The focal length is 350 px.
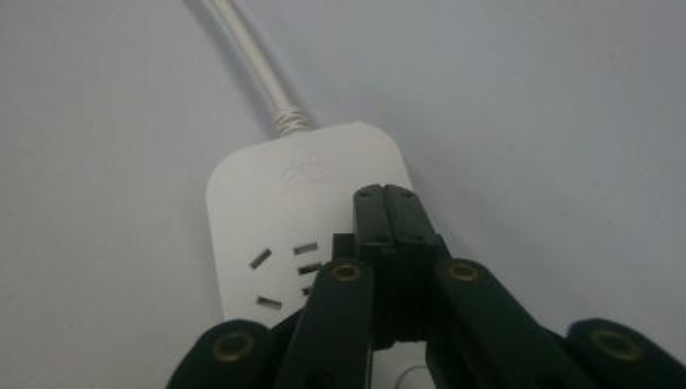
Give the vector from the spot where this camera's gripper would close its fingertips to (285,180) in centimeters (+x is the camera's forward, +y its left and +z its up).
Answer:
(0.3, 2.7, 1.1)

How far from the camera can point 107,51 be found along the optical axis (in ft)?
0.56

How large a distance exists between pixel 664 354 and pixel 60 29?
247 mm

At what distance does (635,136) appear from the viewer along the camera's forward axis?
0.16 m

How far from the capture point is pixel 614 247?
142mm

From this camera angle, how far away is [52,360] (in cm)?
12.8

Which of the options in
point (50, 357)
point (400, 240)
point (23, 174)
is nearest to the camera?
point (400, 240)

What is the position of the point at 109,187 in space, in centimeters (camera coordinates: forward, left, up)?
(14.8, 9.9, 0.3)

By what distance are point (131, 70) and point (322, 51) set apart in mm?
91

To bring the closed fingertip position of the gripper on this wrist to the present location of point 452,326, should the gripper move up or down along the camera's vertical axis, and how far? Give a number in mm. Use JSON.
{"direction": "down", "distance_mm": 17}

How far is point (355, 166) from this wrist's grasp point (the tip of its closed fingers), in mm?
17

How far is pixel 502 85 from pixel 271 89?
107 millimetres

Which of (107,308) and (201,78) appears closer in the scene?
(107,308)

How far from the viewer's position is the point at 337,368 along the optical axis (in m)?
0.05

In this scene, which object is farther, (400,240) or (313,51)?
(313,51)

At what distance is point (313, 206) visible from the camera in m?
0.11

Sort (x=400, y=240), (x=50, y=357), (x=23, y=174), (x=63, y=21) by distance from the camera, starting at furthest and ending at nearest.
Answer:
(x=63, y=21) → (x=23, y=174) → (x=50, y=357) → (x=400, y=240)

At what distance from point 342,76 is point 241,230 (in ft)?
0.30

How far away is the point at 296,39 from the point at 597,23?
151 millimetres

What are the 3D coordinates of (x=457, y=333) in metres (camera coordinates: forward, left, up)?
(0.060, -0.020, -0.024)

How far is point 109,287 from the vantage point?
0.14 meters

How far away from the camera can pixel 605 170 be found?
0.15 m

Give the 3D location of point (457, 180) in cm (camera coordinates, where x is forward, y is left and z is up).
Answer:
(15.0, -4.9, 0.6)

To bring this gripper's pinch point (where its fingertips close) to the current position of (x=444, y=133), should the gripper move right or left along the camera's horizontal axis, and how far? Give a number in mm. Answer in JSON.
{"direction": "right", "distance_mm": 36}

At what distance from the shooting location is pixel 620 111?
0.16 metres

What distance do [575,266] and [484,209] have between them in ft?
0.13

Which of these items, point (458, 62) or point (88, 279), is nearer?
point (88, 279)
